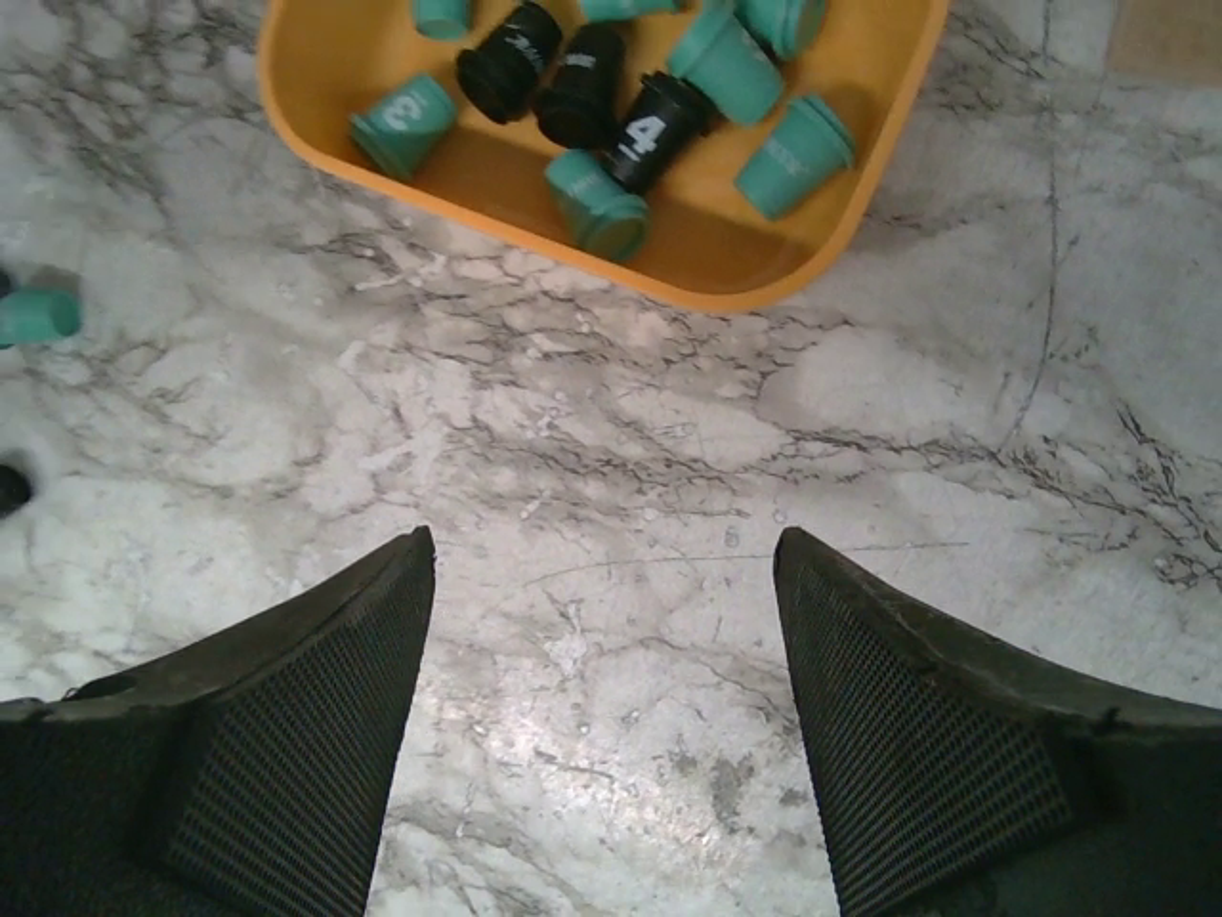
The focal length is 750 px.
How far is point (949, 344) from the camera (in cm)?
30.5
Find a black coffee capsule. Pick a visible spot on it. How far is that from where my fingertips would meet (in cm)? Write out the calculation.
Where the fingertips would meet: at (586, 553), depth ≈ 14.9 cm
Black coffee capsule: at (673, 113), depth ≈ 29.3 cm
Ahead = object depth - fingertip depth = 29.3 - 14.9 = 14.4 cm
Right of the fingertips ≈ 2.9 cm
Down from the fingertips ≈ -15.5 cm
Distance = sqrt(ahead^2 + right^2 + down^2) = sqrt(14.4^2 + 2.9^2 + (-15.5)^2) = 21.4 cm
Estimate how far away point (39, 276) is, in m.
0.389
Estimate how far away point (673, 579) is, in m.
0.325
